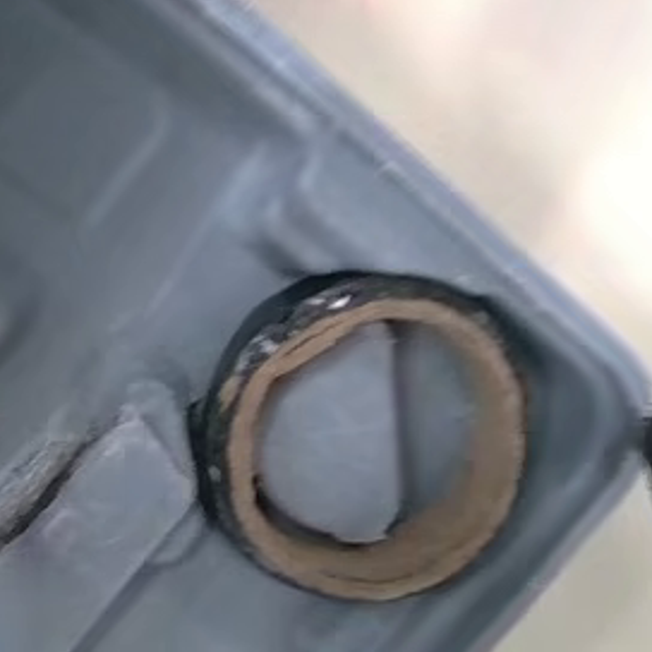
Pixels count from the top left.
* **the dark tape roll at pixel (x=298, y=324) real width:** 4.1 cm
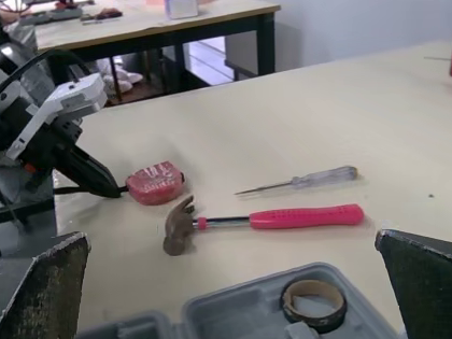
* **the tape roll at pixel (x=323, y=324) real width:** 4.4 cm
